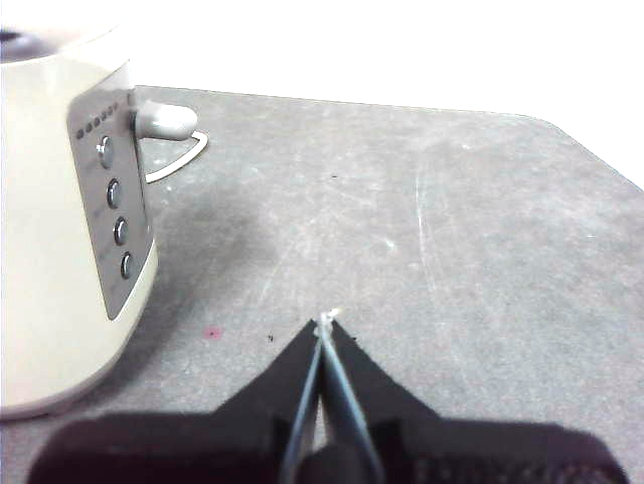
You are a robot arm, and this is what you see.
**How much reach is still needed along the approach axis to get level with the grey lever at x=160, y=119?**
13.2cm.

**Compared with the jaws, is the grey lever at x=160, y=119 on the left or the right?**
Left.

